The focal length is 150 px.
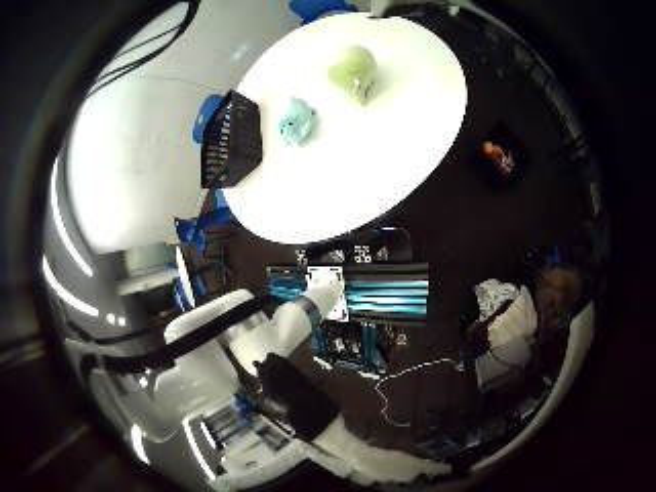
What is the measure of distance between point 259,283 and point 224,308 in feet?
6.29

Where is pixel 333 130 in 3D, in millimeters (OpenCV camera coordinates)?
(17, -285, 337)

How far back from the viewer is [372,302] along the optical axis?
0.42m

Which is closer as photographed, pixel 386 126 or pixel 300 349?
pixel 386 126

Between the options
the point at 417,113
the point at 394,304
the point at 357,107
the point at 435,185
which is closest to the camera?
the point at 417,113

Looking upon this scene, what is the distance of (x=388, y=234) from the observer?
77.5 cm

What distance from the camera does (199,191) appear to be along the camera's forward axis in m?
2.33

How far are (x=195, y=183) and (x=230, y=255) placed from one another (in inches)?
58.47

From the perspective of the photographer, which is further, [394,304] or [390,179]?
[394,304]

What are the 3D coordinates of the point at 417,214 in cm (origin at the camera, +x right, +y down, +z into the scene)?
(60.5, -18.6, 92.5)

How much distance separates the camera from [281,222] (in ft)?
1.53

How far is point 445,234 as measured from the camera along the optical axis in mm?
841

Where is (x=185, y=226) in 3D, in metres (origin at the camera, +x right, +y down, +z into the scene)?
(-1.762, -0.196, 1.484)

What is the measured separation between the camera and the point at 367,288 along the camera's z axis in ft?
1.37

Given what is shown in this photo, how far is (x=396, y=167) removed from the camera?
282 millimetres

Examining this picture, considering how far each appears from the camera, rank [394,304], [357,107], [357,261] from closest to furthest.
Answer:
[357,107]
[394,304]
[357,261]

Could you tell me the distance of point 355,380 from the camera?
1.35 meters

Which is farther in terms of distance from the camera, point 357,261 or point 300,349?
point 300,349

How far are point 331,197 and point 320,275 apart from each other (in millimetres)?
246

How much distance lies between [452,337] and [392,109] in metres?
1.45

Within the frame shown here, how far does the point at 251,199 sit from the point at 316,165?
0.31 m

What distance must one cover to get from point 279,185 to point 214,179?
25.6cm

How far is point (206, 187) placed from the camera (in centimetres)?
48.2
